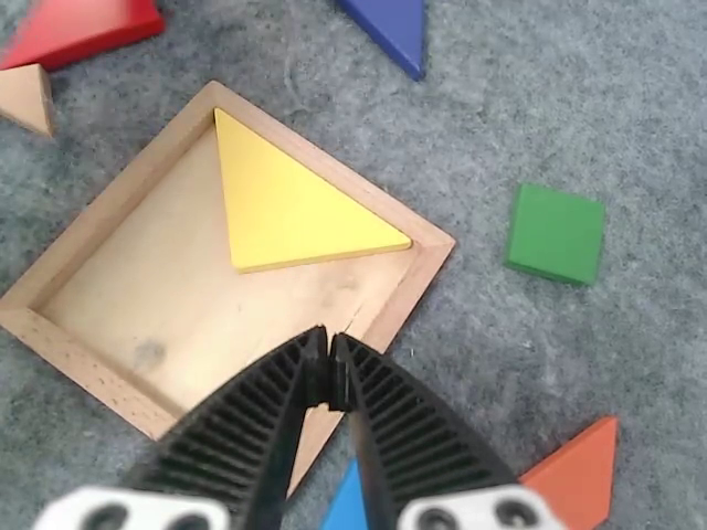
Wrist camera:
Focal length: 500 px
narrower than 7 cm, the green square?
yep

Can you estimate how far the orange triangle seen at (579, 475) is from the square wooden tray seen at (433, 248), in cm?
9.6 cm

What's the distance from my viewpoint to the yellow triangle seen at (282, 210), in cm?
19.4 cm

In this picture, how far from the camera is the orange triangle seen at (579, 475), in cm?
17.8 cm

